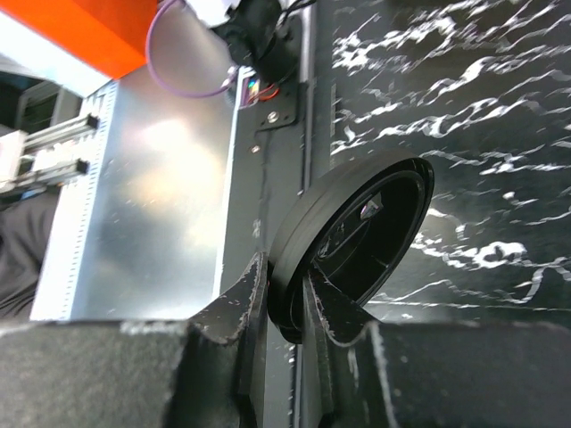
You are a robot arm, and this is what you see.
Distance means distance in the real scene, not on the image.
(1) How far is the spot at column 18, row 121 to the spot at column 269, row 226?
Solution: 276.3 cm.
(2) What's the camera's distance to the spot at column 269, row 226?
Solution: 48.1 cm.
(3) Assess if the spot at column 528, row 305 is at a larger distance from the camera than the spot at column 138, row 301. Return a boolean.
Solution: False
(4) Which is farther away in this picture, the spot at column 219, row 191 or the spot at column 177, row 117?
Solution: The spot at column 177, row 117.
(5) i need the depth for the spot at column 548, row 256
Solution: 32.9 cm.
(6) What is the true 3D distance from the spot at column 548, row 256 to the spot at column 528, row 305?
Solution: 5.0 cm.
